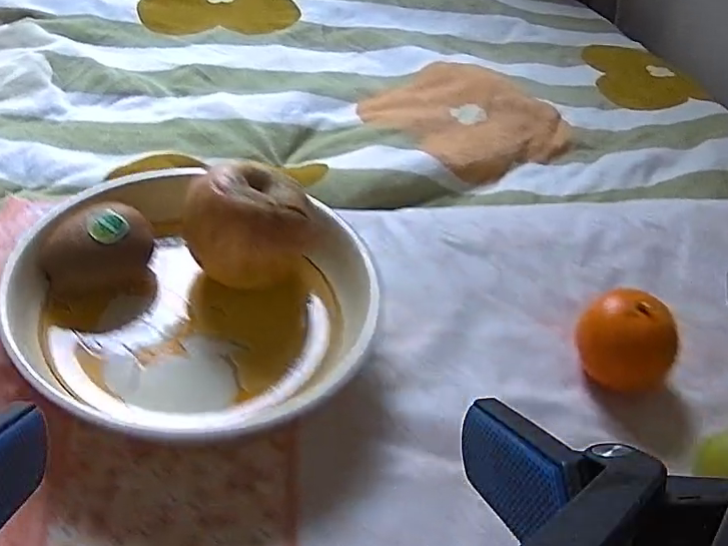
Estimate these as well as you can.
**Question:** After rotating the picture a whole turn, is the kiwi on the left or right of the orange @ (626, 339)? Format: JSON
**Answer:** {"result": "left"}

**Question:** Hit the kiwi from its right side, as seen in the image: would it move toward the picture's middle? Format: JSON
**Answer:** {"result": "no"}

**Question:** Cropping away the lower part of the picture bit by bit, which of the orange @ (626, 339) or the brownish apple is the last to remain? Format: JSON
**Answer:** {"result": "the brownish apple"}

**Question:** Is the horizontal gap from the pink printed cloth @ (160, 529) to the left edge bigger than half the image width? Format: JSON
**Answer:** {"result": "no"}

